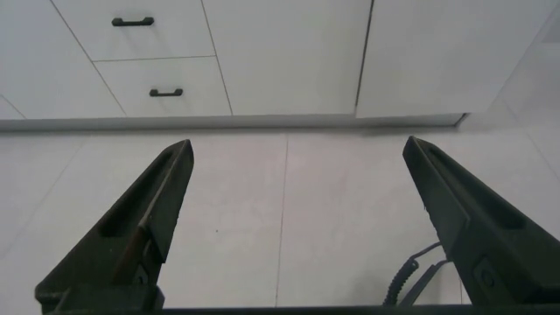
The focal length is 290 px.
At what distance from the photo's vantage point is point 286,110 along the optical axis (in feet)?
3.094

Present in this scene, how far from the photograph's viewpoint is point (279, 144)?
1.021 meters

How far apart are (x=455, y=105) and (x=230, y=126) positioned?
74.9cm

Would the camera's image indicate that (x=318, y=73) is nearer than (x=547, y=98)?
Yes

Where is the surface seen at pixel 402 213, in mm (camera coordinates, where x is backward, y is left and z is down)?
(-821, -352, 139)

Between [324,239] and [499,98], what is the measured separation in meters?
0.894

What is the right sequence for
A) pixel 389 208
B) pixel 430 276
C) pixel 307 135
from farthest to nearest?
pixel 307 135
pixel 389 208
pixel 430 276

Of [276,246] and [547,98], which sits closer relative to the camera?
[276,246]

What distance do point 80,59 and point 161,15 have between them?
1.048 feet

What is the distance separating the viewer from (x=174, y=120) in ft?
3.498

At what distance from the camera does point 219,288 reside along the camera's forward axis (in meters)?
0.730

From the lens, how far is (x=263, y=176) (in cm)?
94.0

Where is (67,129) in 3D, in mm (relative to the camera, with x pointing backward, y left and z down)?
(-1149, 831, -143)

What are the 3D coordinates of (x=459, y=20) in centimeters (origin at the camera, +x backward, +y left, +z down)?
(-68.4, -43.5, -34.5)

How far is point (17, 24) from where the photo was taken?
2.533 feet

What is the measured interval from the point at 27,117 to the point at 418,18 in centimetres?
132.3

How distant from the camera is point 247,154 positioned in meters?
1.003

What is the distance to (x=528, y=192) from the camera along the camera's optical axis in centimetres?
83.5

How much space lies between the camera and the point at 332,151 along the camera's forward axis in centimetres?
98.3

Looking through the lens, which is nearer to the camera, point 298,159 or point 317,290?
point 317,290

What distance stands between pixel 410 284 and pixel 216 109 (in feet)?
2.465

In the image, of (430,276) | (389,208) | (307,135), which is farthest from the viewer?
(307,135)

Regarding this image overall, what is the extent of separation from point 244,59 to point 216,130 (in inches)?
13.84
